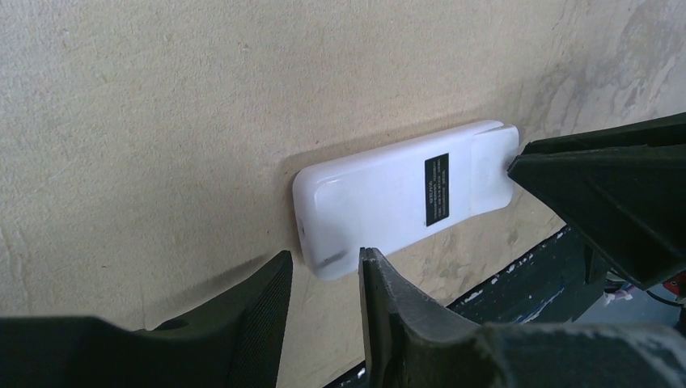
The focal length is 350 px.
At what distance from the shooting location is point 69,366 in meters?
0.033

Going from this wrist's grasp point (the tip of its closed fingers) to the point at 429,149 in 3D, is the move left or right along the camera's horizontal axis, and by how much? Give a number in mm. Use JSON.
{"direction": "right", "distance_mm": 48}

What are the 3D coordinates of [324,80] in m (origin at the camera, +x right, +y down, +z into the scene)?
(-0.010, -0.050, 0.150)

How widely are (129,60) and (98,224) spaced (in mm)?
57

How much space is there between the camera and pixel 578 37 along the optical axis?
0.242 meters

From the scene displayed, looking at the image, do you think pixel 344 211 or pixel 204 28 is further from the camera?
pixel 344 211

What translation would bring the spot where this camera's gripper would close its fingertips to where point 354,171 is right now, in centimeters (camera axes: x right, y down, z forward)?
(1.1, -3.5, 0.2)

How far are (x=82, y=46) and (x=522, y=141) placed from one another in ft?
0.800

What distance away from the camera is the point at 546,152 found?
7.61 inches

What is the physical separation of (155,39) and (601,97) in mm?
322

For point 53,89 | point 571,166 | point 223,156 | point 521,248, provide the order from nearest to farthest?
point 53,89 < point 223,156 < point 571,166 < point 521,248

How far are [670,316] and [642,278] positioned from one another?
632mm

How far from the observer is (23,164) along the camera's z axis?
4.12 inches

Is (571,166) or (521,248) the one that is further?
(521,248)

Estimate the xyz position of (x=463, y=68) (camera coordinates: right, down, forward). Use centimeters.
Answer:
(6.3, -7.1, 19.1)

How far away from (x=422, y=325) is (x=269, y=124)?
0.102 m

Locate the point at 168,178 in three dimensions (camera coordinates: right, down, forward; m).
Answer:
(-0.066, -0.007, 0.127)

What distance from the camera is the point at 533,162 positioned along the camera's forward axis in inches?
6.91

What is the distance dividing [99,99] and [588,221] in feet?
0.692

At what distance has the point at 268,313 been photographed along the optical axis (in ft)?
0.324

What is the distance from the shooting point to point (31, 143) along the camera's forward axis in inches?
4.10

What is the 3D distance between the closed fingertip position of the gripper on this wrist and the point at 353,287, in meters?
0.052

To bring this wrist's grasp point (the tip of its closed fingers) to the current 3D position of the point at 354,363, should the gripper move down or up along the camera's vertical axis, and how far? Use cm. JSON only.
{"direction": "down", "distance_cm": 7.7}

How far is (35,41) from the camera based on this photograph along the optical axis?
3.90 inches

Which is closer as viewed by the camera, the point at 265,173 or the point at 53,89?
the point at 53,89

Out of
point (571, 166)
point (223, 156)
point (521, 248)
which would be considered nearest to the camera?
point (223, 156)

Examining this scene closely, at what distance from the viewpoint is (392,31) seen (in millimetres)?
161
